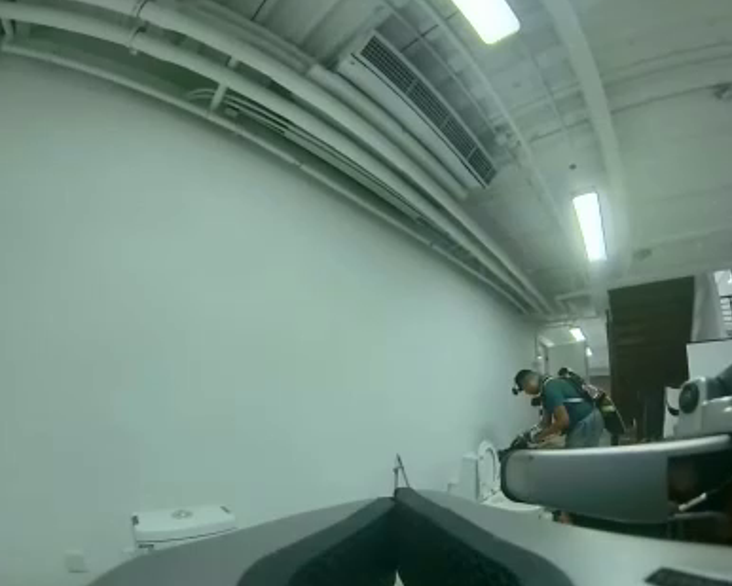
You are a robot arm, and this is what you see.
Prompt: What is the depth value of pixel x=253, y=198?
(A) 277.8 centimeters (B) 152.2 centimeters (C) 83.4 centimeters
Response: (B) 152.2 centimeters

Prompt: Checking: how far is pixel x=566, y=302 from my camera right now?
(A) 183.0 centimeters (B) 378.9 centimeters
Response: (B) 378.9 centimeters

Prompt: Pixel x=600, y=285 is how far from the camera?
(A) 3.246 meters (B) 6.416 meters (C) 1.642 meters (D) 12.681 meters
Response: (A) 3.246 meters

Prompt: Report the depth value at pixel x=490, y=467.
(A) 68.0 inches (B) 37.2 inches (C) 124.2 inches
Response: (A) 68.0 inches

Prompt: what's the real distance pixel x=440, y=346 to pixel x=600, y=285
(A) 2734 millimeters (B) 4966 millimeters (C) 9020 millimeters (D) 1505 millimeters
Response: (A) 2734 millimeters

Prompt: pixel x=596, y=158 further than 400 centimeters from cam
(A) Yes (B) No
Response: (B) No

